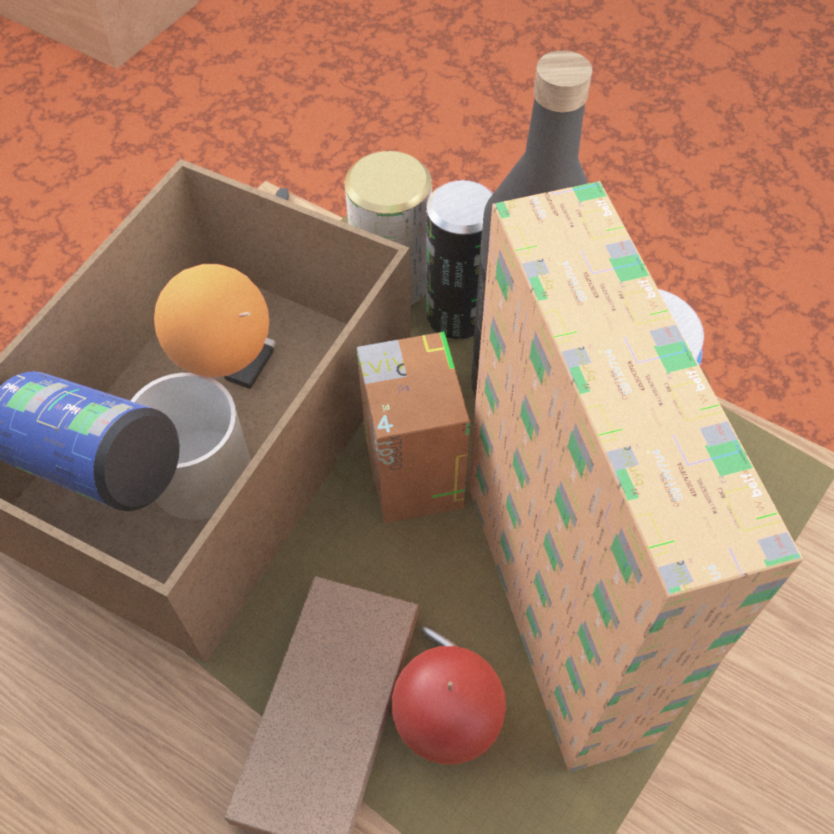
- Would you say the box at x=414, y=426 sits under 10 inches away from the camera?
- No.
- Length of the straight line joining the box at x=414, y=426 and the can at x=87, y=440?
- 7.8 inches.
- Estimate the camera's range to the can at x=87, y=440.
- 22.7 inches.
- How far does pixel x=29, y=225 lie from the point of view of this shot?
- 84.1 inches.
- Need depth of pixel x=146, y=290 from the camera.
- 30.2 inches.
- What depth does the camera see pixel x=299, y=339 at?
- 31.5 inches.
